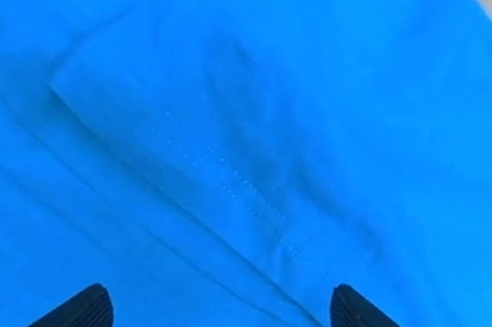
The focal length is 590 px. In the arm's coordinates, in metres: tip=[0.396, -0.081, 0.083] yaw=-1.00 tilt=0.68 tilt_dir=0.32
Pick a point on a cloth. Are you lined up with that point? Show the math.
Cloth: at (253, 129)
Going straight down, the gripper lands at: (188, 231)
Gap right in the picture ≈ 0.023 m
Gap up in the picture ≈ 0.036 m
Picture right, in the arm's axes = (cos(yaw), sin(yaw)) = (cos(-1.00), sin(-1.00)) = (0.540, -0.841)
Picture up, in the arm's axes = (-sin(yaw), cos(yaw)) = (0.841, 0.540)
Move = gap right × picture right + gap up × picture up = 0.023 × (0.540, -0.841) + 0.036 × (0.841, 0.540) = (0.043, 0.000) m
Goal = tip + move = (0.396, -0.081) + (0.043, 0.000) = (0.439, -0.081) m
Length of the move = √(0.043² + 0.000²) = 0.043 m
Lined up (within 0.02 m)? 0.043 ≥ 0.02, so no
